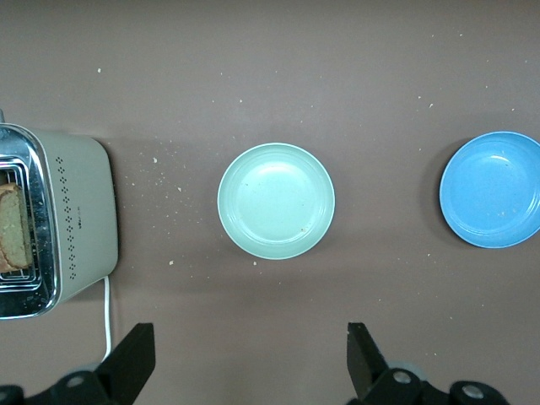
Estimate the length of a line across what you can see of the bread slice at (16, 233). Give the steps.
Real span ≈ 10.2 cm
Opposite edges: (16, 185), (16, 269)
Span in the image = 269 − 185 = 84 px
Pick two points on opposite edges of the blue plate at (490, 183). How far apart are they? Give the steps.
Real span ≈ 19.4 cm
Opposite edges: (489, 133), (489, 247)
Span in the image = 247 − 133 = 114 px
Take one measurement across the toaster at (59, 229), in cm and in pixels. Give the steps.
Real span ≈ 23.5 cm
Opposite edges: (59, 132), (59, 303)
Span in the image = 303 − 132 = 171 px
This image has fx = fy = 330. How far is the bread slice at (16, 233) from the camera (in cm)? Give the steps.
Depth = focal length × real span / span in the image = 330 × 10.2 / 84 = 40.1 cm
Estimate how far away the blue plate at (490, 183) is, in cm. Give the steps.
Depth = focal length × real span / span in the image = 330 × 19.4 / 114 = 56.2 cm
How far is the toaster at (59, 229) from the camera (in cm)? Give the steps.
Depth = focal length × real span / span in the image = 330 × 23.5 / 171 = 45.4 cm
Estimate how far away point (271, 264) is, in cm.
59.0
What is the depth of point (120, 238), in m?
0.587
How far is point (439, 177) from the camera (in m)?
0.567
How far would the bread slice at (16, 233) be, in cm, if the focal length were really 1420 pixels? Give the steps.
Depth = focal length × real span / span in the image = 1420 × 10.2 / 84 = 172.4 cm
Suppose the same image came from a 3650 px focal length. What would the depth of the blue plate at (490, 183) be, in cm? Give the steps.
Depth = focal length × real span / span in the image = 3650 × 19.4 / 114 = 621.1 cm
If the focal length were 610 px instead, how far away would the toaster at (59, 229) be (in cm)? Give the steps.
Depth = focal length × real span / span in the image = 610 × 23.5 / 171 = 83.8 cm
